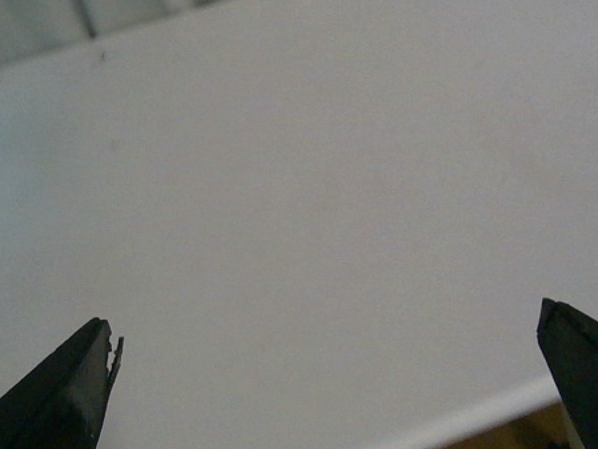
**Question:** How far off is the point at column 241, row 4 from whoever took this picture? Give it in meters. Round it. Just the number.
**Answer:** 0.57

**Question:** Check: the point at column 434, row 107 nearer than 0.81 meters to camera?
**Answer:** yes

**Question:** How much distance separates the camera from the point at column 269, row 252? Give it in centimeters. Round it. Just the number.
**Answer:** 38

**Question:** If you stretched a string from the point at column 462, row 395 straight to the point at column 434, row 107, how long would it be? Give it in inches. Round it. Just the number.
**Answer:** 10

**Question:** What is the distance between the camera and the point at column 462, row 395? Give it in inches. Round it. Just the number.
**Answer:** 12

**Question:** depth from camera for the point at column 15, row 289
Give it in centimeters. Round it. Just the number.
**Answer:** 38

